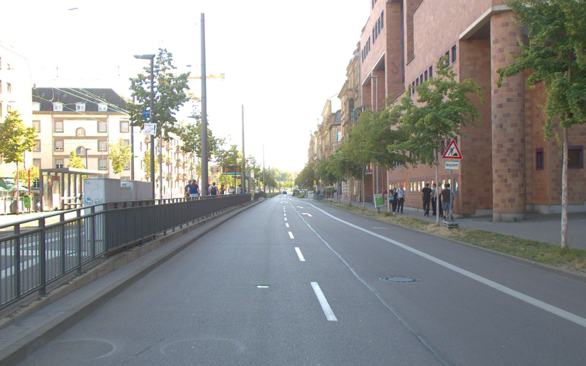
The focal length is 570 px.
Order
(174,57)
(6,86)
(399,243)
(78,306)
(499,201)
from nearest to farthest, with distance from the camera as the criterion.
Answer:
(78,306) → (399,243) → (174,57) → (499,201) → (6,86)

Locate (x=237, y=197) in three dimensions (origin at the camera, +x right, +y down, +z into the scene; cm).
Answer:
(-428, 105, 4369)

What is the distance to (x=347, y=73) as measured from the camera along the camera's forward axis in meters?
77.0

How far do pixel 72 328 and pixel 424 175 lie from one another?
3185 cm

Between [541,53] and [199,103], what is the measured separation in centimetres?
2032

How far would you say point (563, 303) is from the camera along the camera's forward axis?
8197mm

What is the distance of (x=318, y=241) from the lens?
694 inches

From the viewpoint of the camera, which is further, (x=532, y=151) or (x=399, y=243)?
(x=532, y=151)

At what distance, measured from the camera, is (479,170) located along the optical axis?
28253 mm

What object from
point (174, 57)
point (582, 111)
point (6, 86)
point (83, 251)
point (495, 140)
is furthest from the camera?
point (6, 86)

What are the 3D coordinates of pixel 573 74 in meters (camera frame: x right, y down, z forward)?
(6.61, -2.44, 13.48)

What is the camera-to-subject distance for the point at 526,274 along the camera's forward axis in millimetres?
11120

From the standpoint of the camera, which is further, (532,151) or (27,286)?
(532,151)

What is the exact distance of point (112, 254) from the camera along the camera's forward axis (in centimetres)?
1053

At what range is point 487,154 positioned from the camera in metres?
28.2

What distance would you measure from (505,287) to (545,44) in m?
5.95

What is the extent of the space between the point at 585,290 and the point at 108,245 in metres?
8.17

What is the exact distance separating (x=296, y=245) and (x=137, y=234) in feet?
17.5

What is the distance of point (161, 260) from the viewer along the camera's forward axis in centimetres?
1179

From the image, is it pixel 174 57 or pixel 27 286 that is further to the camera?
pixel 174 57

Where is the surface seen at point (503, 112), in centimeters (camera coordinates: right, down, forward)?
(883, -282, 2387)

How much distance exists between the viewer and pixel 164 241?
48.1 feet

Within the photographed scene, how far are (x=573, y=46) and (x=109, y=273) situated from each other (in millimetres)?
10444
